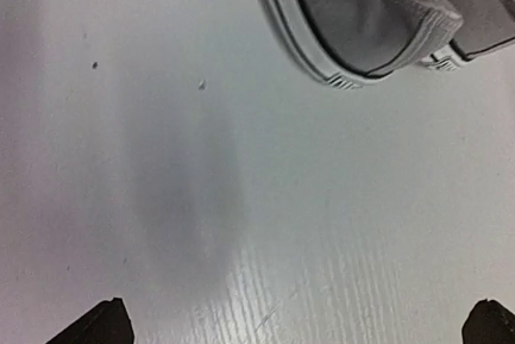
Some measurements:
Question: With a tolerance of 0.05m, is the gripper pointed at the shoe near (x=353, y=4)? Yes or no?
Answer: No.

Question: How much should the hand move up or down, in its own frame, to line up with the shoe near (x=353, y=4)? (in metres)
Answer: 0.058 up

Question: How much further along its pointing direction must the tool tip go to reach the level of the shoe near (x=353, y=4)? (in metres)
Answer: 0.123

